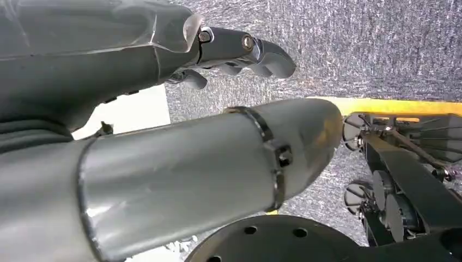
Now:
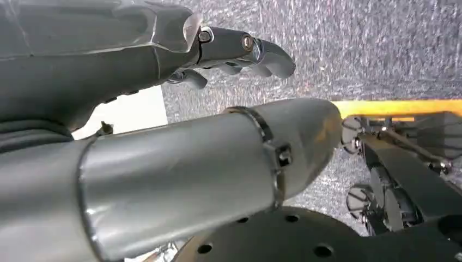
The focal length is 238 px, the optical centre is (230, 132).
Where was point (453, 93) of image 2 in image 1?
[460, 96]
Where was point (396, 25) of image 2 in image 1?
[409, 22]
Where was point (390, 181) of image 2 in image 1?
[392, 185]
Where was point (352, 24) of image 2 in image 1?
[363, 18]
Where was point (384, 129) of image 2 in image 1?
[388, 128]
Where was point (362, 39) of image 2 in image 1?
[372, 35]
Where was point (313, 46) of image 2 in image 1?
[321, 39]
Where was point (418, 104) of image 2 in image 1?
[424, 105]
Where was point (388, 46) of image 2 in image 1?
[398, 43]
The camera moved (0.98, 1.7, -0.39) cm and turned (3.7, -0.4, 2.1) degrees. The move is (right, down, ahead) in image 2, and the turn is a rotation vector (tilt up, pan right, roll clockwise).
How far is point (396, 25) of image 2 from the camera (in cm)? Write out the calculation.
Same point in image 1: (409, 22)
Lens distortion: small
With the camera's turn undone = (409, 22) rotated by (-3.7, 0.4, -2.1) degrees = (403, 33)
Shift in y = 33 − 25 = 8 px, too small to triangulate
Depth ≈ 45.6 cm
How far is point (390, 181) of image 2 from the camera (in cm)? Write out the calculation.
Same point in image 1: (392, 185)
Lens distortion: small
With the camera's turn undone = (392, 185) rotated by (-3.7, 0.4, -2.1) degrees = (399, 196)
Shift in y = 196 − 181 = 15 px
Pixels from centre = 196 − 132 = 64 px
Depth = (focal length × move down − pixels from centre × move ahead) / shift = (238 × 1.7 − 64 × (-0.39)) / 15 = (404.6 − (-24.96)) / 15 = 429.56 / 15 = 28.6 cm
